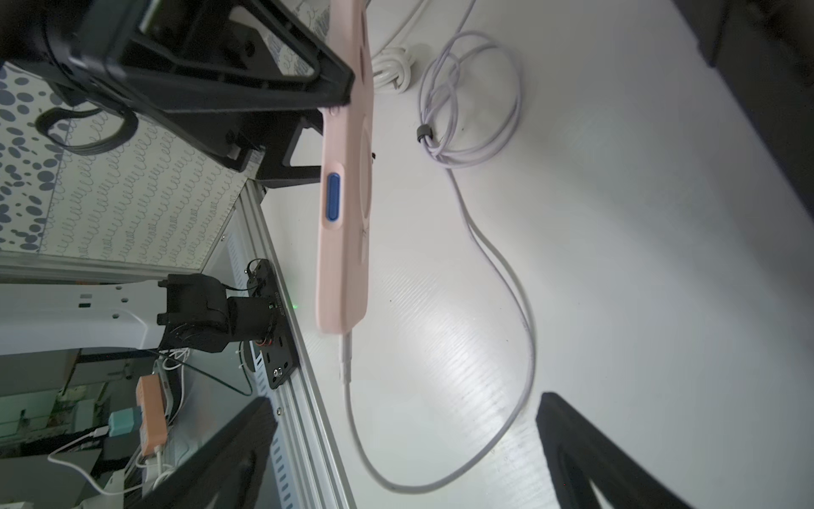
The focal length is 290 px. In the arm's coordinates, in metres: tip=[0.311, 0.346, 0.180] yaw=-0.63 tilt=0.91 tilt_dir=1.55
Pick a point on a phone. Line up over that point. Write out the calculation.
Phone: pixel (348, 198)
Going straight down, the gripper lands at: (528, 364)
Gap right in the picture ~ -0.027 m
Gap up in the picture ~ 0.077 m
Picture right, in the arm's axes = (cos(yaw), sin(yaw)) = (cos(-0.63), sin(-0.63)) = (0.808, -0.589)
Picture up, in the arm's axes = (-sin(yaw), cos(yaw)) = (0.589, 0.808)
Move = gap right * picture right + gap up * picture up = -0.027 * (0.808, -0.589) + 0.077 * (0.589, 0.808) = (0.024, 0.078) m
Target = tip + move = (0.311, 0.346) + (0.024, 0.078) = (0.335, 0.424) m
Distance to move = sqrt(0.024**2 + 0.078**2) = 0.082 m
Lined up before the move (within 0.02 m)? 0.082 >= 0.02, so no
